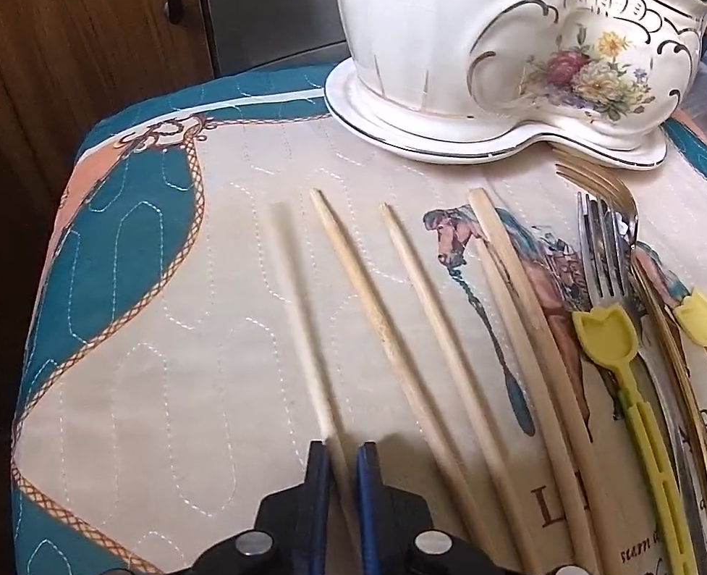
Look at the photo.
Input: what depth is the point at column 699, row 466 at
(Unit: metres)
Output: 0.118m
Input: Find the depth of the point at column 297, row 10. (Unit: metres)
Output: 0.395m
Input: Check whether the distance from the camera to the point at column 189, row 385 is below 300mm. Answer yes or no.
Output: Yes
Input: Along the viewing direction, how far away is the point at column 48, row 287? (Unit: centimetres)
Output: 15.5cm
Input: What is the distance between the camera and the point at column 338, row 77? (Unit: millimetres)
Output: 201mm
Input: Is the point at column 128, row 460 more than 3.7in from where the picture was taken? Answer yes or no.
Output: Yes
